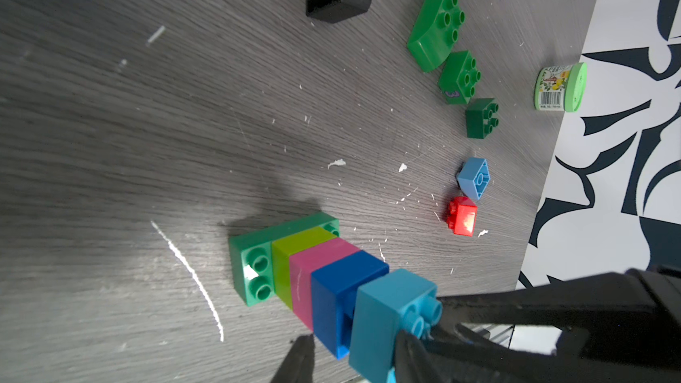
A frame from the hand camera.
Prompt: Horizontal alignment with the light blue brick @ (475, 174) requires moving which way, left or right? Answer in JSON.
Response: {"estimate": "right"}

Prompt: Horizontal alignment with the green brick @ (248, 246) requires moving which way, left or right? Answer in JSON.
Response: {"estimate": "left"}

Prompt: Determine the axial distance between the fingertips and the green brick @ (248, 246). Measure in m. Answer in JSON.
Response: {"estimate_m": 0.051}

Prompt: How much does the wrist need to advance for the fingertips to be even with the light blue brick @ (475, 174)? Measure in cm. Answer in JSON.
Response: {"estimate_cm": 21.1}

